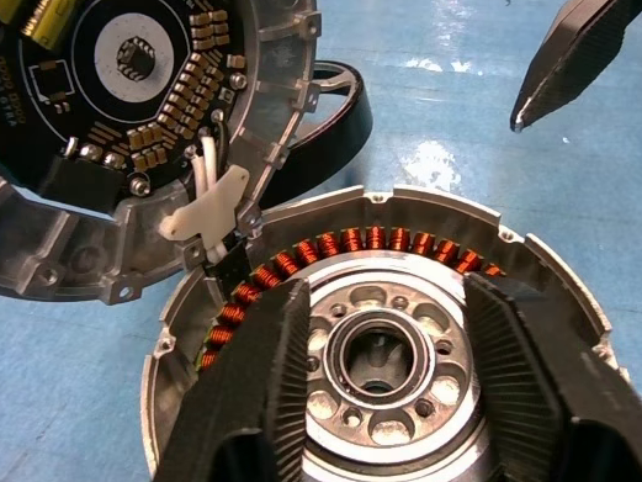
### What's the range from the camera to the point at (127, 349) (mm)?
143

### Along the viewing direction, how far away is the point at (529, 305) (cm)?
7.5

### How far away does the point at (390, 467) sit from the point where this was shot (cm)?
8.4

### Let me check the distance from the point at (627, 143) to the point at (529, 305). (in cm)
15.0

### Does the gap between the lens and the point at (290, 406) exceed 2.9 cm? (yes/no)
Yes

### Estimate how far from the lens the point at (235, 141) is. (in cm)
10.9

